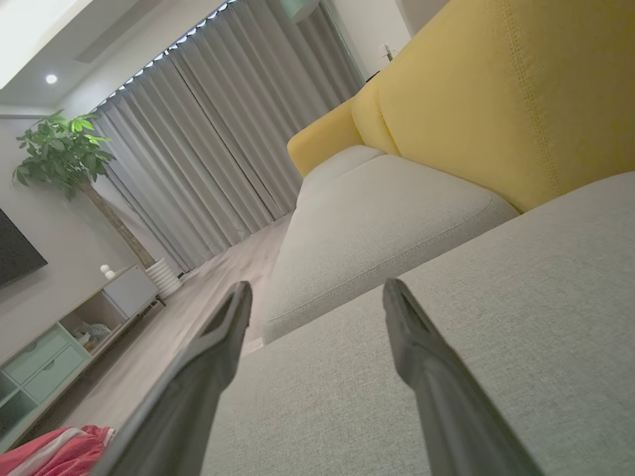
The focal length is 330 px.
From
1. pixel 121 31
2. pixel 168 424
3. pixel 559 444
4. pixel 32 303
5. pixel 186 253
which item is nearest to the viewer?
pixel 168 424

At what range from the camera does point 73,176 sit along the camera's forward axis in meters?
3.02

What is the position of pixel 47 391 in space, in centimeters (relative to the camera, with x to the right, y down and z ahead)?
(-156.7, 88.6, 176.1)

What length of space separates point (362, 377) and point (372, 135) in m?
1.86

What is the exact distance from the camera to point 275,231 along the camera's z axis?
125.69 inches

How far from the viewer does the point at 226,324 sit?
0.09m

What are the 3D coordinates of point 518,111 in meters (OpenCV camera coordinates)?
(0.304, -0.192, 0.507)

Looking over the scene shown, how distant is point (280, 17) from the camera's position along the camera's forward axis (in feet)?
10.65

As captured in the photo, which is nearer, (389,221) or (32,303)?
(389,221)

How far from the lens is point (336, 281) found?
0.62m

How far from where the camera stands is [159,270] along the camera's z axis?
3.23m

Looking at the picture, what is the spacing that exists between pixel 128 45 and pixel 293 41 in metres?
1.65

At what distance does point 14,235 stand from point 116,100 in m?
1.84

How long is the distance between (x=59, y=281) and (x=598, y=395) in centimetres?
327.8

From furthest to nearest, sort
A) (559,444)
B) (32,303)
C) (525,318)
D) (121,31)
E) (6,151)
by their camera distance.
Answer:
(121,31) > (6,151) > (32,303) > (525,318) > (559,444)

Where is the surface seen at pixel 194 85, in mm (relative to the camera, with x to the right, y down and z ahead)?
(-1257, -1560, 3435)

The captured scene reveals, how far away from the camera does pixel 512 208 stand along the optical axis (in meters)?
0.60

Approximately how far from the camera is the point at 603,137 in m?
0.48

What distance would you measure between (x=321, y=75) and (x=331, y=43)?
294 millimetres

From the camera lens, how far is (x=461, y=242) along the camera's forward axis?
1.902 ft

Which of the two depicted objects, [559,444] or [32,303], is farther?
[32,303]

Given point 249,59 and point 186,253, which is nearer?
point 249,59

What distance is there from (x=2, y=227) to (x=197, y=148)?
1876 millimetres
